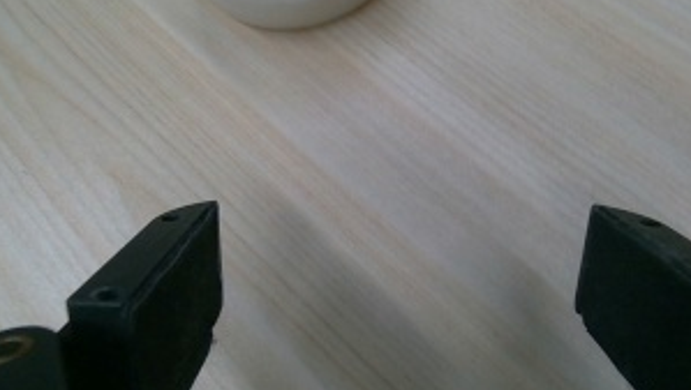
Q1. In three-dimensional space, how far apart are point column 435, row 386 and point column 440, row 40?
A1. 9.1 centimetres

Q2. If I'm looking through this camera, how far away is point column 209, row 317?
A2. 8.8 centimetres

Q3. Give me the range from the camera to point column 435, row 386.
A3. 11.6 centimetres

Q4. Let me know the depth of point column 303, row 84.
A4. 14.0 centimetres

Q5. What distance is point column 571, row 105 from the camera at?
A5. 13.0 centimetres

